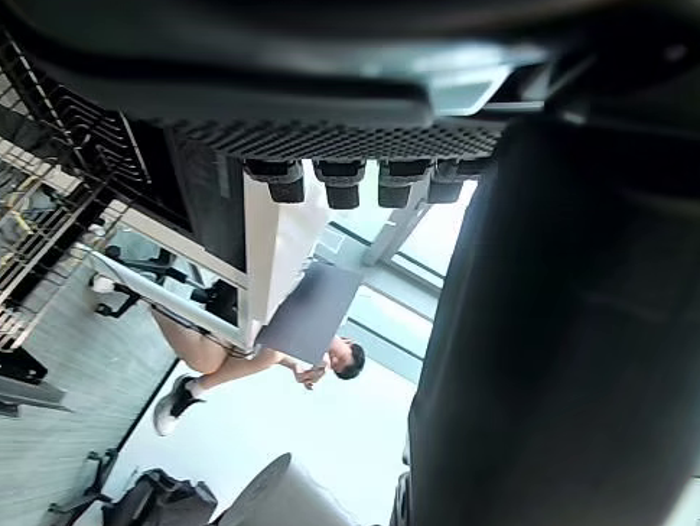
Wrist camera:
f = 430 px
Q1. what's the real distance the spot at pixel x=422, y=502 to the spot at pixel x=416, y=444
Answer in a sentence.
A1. My estimate is 0.9 cm.

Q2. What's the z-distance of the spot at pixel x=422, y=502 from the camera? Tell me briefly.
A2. 7.2 cm or so.

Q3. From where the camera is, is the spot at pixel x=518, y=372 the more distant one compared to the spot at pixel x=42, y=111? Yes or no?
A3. No

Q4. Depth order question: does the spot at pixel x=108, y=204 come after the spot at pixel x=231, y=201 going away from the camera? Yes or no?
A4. Yes

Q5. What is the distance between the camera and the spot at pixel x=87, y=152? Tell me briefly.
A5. 65.8 cm.

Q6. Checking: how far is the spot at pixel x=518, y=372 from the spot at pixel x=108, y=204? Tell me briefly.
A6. 78.7 cm or so.

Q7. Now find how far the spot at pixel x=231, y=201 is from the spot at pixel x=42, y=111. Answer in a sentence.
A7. It's about 30.3 cm.

